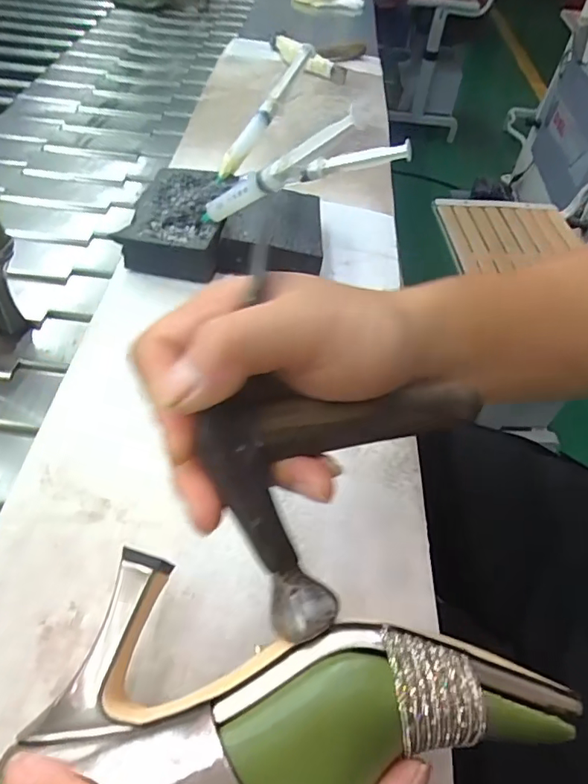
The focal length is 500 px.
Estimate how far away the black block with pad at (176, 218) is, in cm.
44.8
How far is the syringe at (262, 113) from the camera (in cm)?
48.8
